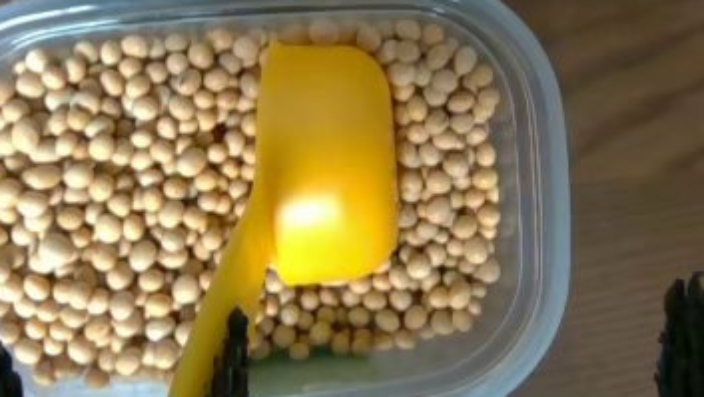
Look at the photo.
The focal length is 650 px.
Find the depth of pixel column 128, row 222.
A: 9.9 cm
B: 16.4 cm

B

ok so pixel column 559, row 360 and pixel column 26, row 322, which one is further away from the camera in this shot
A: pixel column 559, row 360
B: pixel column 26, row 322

A

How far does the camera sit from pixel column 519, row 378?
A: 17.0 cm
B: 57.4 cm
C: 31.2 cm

A

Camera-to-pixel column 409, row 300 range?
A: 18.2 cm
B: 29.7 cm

A

